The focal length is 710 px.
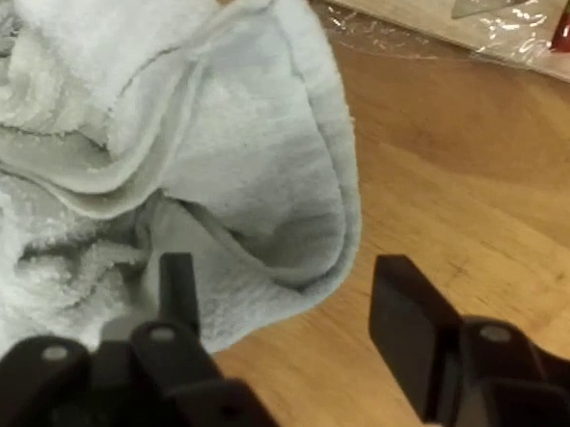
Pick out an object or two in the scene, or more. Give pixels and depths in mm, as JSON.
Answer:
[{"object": "pale cloth", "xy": [253, 141], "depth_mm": 178}]

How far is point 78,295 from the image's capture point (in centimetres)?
18.8

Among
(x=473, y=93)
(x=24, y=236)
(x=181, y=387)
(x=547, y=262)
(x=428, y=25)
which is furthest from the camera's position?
(x=547, y=262)

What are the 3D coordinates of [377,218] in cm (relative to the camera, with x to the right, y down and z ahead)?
(4.4, 0.2, 36.5)

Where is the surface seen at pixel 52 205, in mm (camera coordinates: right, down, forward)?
(-63, -2, 184)

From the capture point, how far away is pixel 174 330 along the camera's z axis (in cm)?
12.5

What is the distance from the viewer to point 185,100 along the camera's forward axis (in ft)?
0.564

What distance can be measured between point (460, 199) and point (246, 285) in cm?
21.2

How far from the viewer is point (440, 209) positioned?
370 mm

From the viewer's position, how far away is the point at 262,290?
7.22 inches

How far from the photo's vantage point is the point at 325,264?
18.7 centimetres

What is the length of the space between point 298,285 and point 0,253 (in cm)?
8.0

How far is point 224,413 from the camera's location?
9.6 cm

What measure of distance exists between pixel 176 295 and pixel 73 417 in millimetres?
38

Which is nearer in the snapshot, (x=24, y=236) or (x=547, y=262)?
(x=24, y=236)

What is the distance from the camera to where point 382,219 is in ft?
1.199

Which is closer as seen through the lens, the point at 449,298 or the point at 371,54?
the point at 371,54

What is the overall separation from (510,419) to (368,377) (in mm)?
288
